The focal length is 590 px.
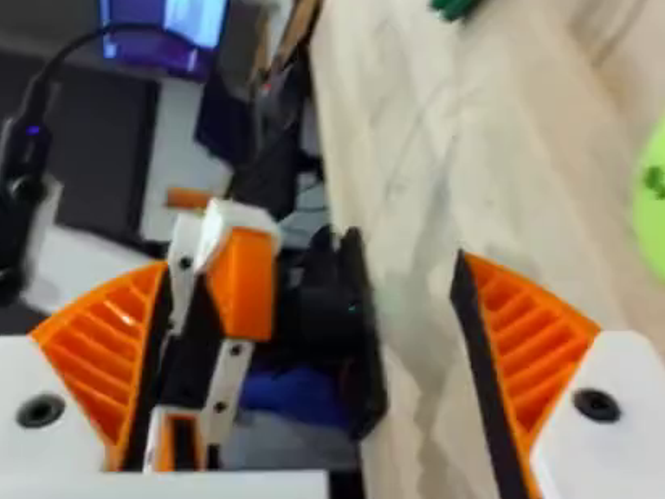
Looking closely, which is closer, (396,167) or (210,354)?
(210,354)

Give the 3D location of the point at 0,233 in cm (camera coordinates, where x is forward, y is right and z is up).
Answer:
(37.5, -21.7, 1.1)

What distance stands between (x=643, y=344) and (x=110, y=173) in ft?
8.60

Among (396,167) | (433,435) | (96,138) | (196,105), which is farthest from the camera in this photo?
(196,105)

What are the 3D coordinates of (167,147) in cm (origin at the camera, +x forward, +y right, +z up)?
(272.1, -77.3, 47.5)

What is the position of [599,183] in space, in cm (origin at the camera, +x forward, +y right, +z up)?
(29.2, 12.9, 3.2)

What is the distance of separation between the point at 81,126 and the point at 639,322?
2.71 metres

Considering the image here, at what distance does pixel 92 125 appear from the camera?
2.62 metres

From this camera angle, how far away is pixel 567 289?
0.30 metres

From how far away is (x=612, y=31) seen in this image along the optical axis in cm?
29.6

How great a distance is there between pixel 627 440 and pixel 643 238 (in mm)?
123

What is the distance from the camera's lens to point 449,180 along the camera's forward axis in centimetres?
43.7

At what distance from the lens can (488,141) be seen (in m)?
0.39

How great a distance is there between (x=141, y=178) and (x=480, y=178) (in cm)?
240.8

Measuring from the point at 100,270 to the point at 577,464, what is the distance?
335mm

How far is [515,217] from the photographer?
1.158 ft

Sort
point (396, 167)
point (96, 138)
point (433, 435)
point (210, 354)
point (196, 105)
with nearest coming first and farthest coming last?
1. point (210, 354)
2. point (433, 435)
3. point (396, 167)
4. point (96, 138)
5. point (196, 105)

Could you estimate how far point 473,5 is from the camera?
17.05 inches

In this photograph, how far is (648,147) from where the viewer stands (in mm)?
243

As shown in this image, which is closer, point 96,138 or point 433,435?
point 433,435

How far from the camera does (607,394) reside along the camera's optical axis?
153 mm

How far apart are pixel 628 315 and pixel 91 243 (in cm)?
32.1

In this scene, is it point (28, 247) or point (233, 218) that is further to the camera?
point (28, 247)
